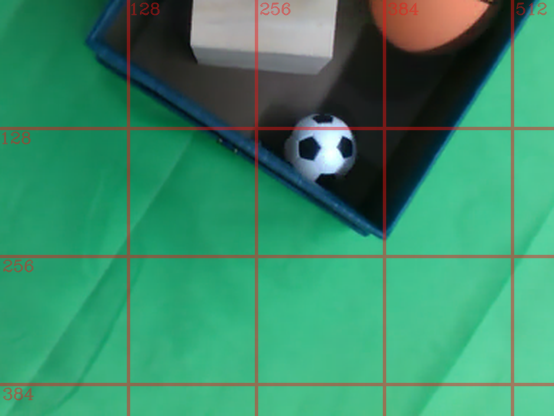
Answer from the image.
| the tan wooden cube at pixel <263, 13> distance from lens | 0.269 m |
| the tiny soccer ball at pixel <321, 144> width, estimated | 0.033 m |
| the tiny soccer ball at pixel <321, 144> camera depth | 0.300 m |
